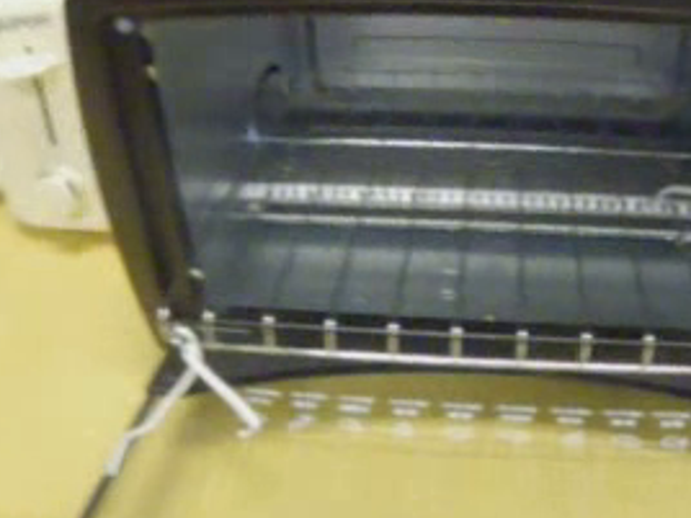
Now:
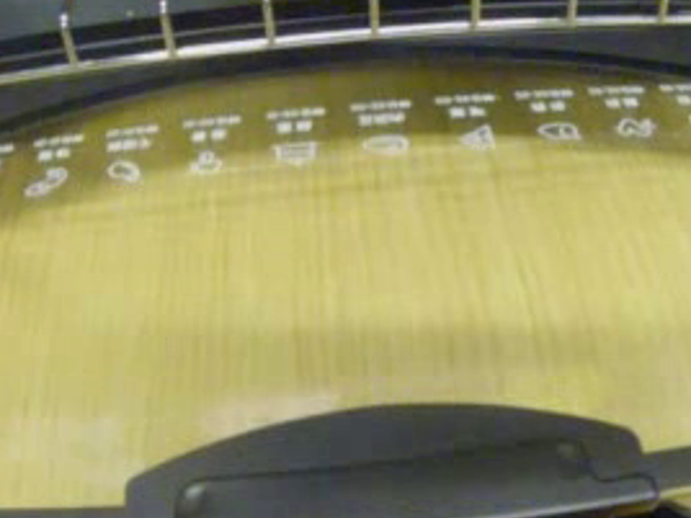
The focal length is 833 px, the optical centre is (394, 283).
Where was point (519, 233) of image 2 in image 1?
[599, 498]
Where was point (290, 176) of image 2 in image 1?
[452, 443]
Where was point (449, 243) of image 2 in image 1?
[551, 499]
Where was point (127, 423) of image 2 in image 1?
out of view
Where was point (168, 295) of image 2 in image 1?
[362, 504]
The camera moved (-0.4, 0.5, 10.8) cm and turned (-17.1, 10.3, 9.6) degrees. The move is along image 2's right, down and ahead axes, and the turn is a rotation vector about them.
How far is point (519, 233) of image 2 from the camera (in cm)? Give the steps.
Match in image 1: (599, 498)
Lens distortion: too large to triangulate
Depth by eye ≈ 20.2 cm
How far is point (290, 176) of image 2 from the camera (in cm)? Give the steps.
Match in image 1: (452, 443)
Lens distortion: too large to triangulate
Depth by eye ≈ 21.5 cm
